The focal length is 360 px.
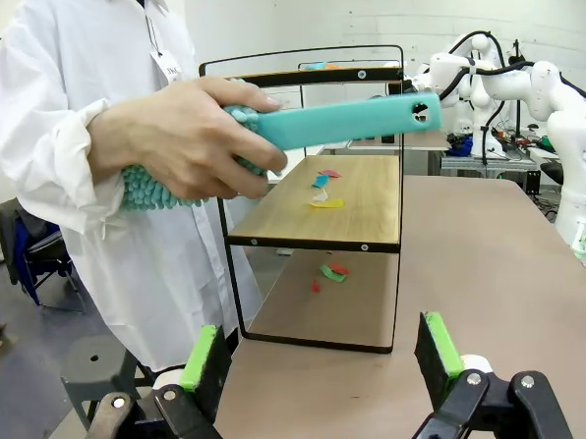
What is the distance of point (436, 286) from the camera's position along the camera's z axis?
1.807 feet

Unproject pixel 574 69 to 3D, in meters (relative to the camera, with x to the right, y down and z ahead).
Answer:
(3.079, -1.658, 2.774)

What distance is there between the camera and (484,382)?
0.280ft

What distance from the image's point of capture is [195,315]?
1.967 ft

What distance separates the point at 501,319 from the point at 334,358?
0.840 feet

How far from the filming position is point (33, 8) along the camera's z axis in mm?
321

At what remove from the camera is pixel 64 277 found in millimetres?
2221

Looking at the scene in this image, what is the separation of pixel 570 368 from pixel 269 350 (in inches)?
16.14

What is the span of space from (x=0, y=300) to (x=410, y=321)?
9.187ft

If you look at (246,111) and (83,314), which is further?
(83,314)

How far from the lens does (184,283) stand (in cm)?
58.2

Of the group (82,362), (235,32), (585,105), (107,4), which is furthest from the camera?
(235,32)

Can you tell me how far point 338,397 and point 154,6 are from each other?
2.121 ft

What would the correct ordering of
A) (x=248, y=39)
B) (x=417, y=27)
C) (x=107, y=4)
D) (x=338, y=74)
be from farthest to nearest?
(x=417, y=27), (x=248, y=39), (x=107, y=4), (x=338, y=74)

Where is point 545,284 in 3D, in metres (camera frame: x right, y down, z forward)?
(0.438, 0.113, 0.506)

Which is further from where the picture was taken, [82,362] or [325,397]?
[82,362]

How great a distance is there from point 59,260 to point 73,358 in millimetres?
1254

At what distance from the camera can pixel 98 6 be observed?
0.408m

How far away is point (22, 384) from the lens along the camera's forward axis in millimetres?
1280

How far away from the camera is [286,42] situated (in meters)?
3.349

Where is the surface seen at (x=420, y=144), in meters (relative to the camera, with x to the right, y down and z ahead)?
(0.728, -0.429, 1.930)

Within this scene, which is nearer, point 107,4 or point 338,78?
point 338,78

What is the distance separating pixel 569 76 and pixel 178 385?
4.403 metres
